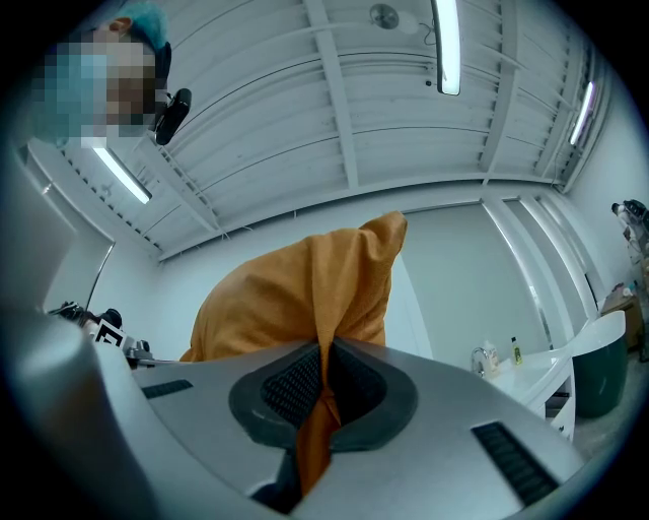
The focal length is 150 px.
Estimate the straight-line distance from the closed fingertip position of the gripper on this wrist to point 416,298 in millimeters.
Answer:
1179

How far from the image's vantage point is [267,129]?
112.3cm

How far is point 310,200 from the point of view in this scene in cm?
167.0

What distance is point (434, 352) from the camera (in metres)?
0.891

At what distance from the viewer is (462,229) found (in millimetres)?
1390

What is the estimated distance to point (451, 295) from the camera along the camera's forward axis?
3.549ft

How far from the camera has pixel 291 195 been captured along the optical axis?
1.767 meters

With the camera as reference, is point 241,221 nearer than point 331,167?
No

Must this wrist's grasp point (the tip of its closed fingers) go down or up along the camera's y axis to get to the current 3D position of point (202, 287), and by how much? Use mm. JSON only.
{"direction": "down", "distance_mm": 289}

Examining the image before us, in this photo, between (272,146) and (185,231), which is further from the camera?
(185,231)

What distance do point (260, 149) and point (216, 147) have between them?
472 millimetres

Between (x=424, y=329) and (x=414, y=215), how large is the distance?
50.61 inches

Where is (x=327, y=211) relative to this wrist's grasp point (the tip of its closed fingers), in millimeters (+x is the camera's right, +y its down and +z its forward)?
(8, -619, 1626)

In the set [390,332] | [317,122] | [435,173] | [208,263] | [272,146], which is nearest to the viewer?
[390,332]

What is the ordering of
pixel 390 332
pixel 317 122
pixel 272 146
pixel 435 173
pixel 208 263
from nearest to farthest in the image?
1. pixel 390 332
2. pixel 317 122
3. pixel 272 146
4. pixel 435 173
5. pixel 208 263

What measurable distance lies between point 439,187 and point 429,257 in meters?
1.058

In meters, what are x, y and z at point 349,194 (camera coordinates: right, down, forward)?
(0.250, -0.737, 1.625)

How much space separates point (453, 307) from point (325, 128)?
1.958 metres

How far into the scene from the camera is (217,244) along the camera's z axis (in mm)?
1950

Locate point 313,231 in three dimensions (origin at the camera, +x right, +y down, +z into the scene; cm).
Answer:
(-14.0, -31.4, 161.7)

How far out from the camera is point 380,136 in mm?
1261

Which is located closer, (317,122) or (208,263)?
(317,122)

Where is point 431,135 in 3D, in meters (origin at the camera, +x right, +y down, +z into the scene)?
(1.142, -1.365, 1.199)

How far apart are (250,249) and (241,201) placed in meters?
0.647

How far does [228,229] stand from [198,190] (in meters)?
0.640

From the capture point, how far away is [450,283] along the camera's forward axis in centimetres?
113.1

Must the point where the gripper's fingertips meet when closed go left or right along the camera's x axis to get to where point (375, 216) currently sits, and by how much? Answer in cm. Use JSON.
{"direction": "right", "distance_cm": 52.0}
